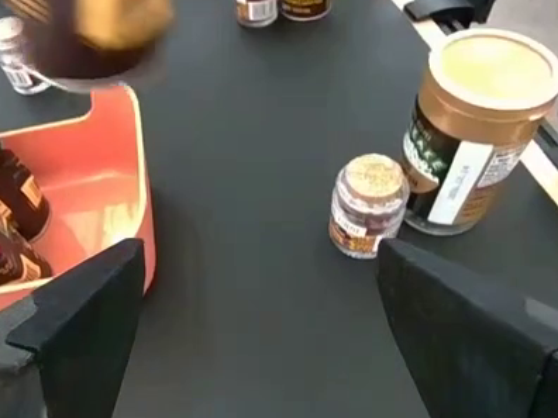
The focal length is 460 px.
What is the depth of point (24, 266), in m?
0.260
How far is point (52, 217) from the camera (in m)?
0.327
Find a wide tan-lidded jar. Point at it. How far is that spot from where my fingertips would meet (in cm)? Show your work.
Where the fingertips would meet: at (260, 266), depth ≈ 11.0 cm
Wide tan-lidded jar: at (493, 78), depth ≈ 21.1 cm
Ahead = object depth - fingertip depth = 21.1 - 11.0 = 10.1 cm
Right of the fingertips ≈ 11.8 cm
Down from the fingertips ≈ -7.0 cm
Total distance = sqrt(ahead^2 + right^2 + down^2) = sqrt(10.1^2 + 11.8^2 + (-7.0)^2) = 17.0 cm
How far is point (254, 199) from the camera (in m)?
0.321
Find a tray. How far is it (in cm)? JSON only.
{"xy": [81, 152], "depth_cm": 33.8}
